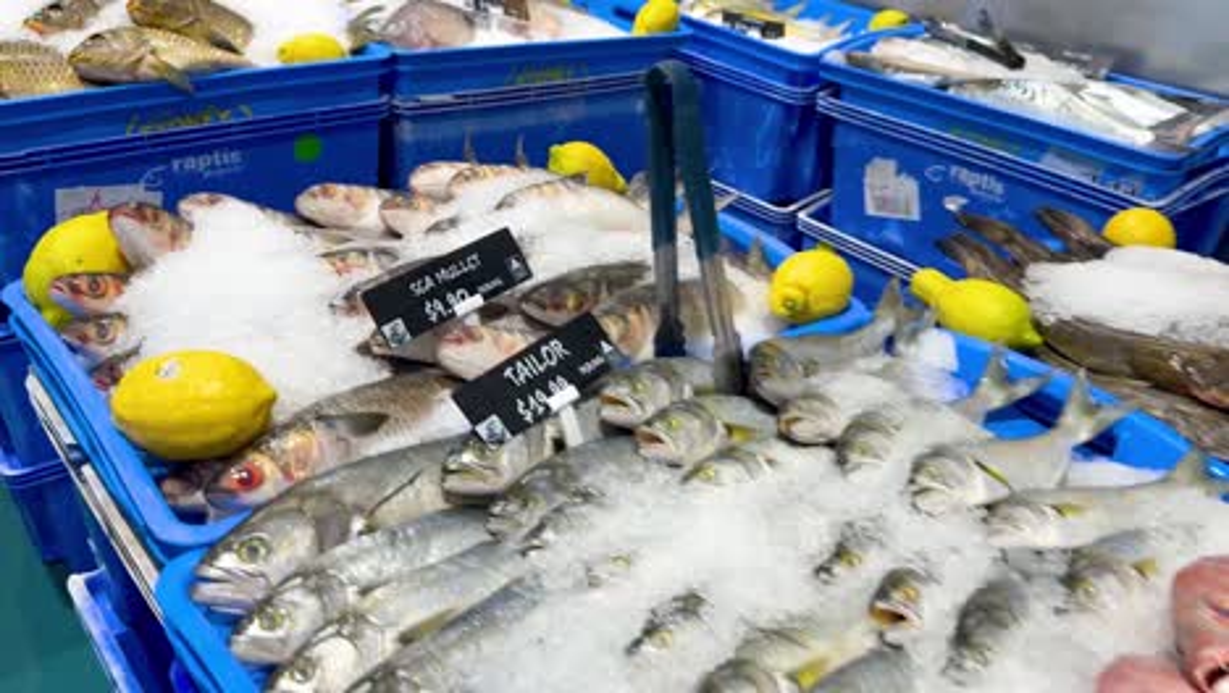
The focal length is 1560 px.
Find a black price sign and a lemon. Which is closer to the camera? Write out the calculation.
Black price sign: at (445, 287), depth: about 95.5 cm
Lemon: at (193, 405), depth: about 86.5 cm
Depths: 86.5 < 95.5
Closer: lemon
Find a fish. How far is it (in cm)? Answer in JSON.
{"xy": [319, 523], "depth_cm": 83.7}
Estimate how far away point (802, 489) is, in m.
0.850
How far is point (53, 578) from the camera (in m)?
1.341
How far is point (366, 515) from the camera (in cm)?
85.3
